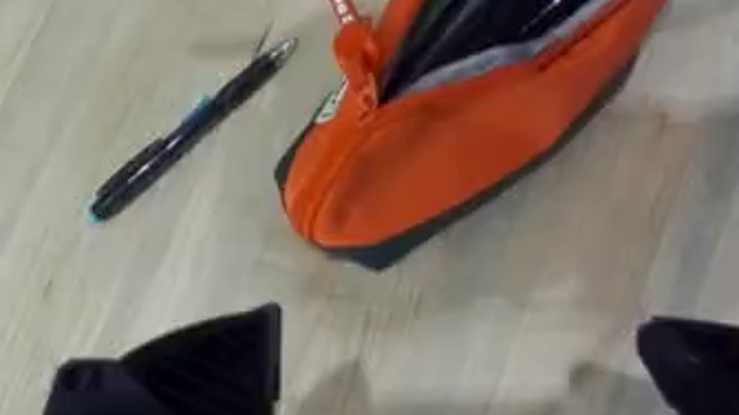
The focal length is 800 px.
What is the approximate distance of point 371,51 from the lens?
0.327 metres

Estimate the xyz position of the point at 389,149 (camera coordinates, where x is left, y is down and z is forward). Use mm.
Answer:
(-8, -23, 332)

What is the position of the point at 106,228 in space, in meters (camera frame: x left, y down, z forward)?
(0.143, 0.011, 0.426)

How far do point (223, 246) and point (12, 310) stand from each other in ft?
0.404

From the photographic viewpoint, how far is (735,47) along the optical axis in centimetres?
41.8

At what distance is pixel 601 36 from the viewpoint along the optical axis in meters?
0.342

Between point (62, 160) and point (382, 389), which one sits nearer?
point (382, 389)

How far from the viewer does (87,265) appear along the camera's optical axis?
0.420 m

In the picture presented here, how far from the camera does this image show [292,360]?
1.281 feet

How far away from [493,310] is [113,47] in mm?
262

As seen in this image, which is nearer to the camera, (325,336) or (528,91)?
(528,91)

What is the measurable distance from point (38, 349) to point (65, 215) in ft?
0.248

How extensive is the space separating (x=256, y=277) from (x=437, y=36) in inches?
5.75

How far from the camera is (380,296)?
397mm

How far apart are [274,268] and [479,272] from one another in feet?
0.335

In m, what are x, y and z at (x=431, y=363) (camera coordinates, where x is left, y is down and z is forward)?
(-0.029, 0.074, 0.384)

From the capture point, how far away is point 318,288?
1.317 feet

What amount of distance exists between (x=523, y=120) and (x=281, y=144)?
0.136m

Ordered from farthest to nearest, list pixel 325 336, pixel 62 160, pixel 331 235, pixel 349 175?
pixel 62 160 → pixel 325 336 → pixel 331 235 → pixel 349 175

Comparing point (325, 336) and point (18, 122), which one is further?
point (18, 122)

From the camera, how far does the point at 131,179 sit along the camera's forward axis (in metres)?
0.424

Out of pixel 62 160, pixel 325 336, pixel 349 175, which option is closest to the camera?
pixel 349 175

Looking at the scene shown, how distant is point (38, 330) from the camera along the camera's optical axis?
41.1 centimetres
